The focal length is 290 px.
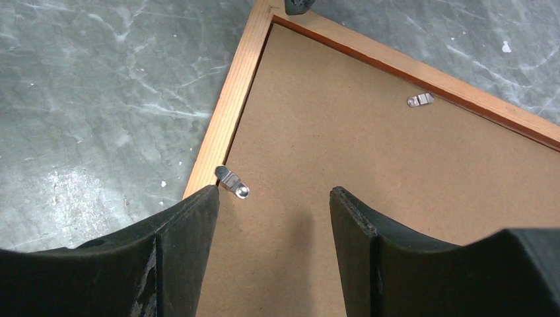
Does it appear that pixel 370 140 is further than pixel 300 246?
Yes

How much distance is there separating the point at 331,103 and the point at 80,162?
0.500 feet

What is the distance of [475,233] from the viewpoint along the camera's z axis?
0.206m

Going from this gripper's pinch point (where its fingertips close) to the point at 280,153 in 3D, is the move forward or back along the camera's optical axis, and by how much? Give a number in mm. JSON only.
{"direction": "forward", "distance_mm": 25}

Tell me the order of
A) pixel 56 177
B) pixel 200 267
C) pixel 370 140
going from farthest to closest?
pixel 370 140, pixel 56 177, pixel 200 267

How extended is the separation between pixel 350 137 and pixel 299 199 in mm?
54

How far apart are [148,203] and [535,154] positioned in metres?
0.296

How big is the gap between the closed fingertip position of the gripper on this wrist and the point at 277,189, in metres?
0.021

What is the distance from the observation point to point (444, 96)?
216 mm

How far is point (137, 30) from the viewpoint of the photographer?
17.8 cm

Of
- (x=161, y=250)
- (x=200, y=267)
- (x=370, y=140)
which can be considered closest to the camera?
(x=161, y=250)

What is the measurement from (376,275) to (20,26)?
0.221 metres

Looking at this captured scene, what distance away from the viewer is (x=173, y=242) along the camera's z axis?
0.090 m

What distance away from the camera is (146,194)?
0.538 ft

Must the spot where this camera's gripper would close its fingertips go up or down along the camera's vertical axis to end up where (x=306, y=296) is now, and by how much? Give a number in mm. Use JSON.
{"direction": "down", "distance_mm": 62}

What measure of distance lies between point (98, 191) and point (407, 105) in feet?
0.676

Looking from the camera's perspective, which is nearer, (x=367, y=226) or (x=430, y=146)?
(x=367, y=226)

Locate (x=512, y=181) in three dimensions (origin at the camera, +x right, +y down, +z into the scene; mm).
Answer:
(180, 19, 224)

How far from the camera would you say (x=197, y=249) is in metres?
0.113

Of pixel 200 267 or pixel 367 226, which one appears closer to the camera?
pixel 367 226

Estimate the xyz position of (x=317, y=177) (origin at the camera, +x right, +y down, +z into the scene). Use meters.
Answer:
(0.020, 0.013, 0.179)

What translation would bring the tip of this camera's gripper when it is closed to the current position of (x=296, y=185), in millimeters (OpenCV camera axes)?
(13, -2, 25)

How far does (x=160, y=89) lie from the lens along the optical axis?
176 mm

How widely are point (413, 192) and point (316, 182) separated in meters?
0.071

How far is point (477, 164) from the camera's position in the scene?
0.217 meters

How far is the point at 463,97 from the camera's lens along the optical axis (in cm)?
21.4

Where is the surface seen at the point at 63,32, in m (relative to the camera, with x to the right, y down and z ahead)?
(-0.130, -0.073, 0.166)
